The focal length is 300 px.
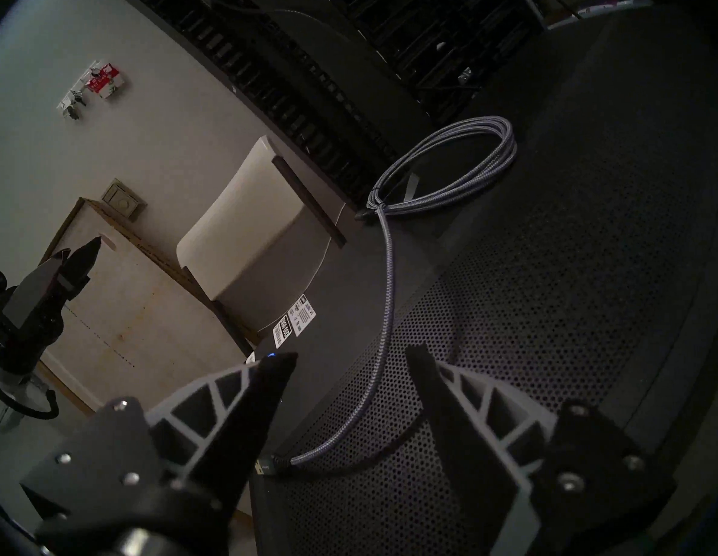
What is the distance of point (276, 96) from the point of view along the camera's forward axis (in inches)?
35.04

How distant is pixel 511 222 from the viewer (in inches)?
7.07

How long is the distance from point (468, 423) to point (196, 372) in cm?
107.7

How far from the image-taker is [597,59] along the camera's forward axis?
214 millimetres

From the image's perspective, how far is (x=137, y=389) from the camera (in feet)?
2.948

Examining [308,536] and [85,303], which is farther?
[85,303]

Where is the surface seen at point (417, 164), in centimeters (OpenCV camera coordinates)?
(7.2, -13.9, 35.6)

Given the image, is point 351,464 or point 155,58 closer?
point 351,464

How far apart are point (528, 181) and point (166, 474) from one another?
0.234 m

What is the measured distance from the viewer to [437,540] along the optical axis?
0.095 meters

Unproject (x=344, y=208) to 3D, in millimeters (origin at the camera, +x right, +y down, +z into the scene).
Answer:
(-57, -286, 1194)

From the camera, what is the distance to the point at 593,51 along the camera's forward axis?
22.6 centimetres

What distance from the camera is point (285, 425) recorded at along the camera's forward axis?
0.210 metres

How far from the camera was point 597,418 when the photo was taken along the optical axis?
0.205ft

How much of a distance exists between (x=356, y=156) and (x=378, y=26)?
69.7 cm

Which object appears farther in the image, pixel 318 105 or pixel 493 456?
pixel 318 105

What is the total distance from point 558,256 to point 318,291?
0.236 meters

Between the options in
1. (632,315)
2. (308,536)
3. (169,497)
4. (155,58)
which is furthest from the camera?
(155,58)

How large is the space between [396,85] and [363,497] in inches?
16.46

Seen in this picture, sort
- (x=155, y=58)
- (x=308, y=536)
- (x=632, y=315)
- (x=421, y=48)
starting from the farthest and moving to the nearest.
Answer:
(x=155, y=58), (x=421, y=48), (x=308, y=536), (x=632, y=315)

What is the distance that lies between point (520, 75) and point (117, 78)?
3.895 feet

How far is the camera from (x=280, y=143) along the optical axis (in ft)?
3.408

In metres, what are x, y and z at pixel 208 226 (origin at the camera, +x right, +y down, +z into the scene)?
(-0.448, -0.153, 0.837)
